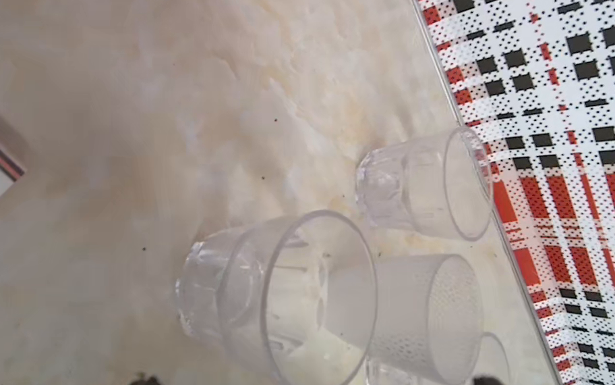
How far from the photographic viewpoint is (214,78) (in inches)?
11.69

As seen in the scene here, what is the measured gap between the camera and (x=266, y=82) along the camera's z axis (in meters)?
0.330

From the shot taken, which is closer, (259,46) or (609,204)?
(259,46)

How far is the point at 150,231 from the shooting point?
26.2 cm

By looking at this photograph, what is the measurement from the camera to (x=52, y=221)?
22.6 centimetres

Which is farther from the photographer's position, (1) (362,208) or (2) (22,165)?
(1) (362,208)

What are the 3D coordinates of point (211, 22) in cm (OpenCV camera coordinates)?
(-6.4, -10.7, 29.7)

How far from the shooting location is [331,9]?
38.8 cm

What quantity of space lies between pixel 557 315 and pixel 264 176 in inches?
24.41

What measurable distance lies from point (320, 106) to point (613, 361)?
2.164 ft

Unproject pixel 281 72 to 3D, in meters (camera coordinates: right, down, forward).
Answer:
(-0.019, -0.086, 0.341)

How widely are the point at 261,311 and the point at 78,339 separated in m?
0.101

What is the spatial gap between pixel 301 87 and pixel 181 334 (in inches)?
7.41

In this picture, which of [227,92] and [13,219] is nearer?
[13,219]

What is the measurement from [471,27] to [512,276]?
12.53 inches

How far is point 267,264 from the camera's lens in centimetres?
20.6

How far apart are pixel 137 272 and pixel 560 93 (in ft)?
1.616

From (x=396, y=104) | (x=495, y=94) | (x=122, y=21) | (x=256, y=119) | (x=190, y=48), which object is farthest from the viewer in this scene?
(x=495, y=94)

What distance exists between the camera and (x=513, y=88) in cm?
54.8

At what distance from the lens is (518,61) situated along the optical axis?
1.716ft

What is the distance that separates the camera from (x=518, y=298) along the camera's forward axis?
63.8 centimetres

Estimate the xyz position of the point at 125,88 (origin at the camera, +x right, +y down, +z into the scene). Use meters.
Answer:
(-0.103, -0.055, 0.254)

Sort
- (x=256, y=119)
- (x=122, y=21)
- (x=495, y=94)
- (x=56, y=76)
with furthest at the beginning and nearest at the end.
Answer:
(x=495, y=94) → (x=256, y=119) → (x=122, y=21) → (x=56, y=76)
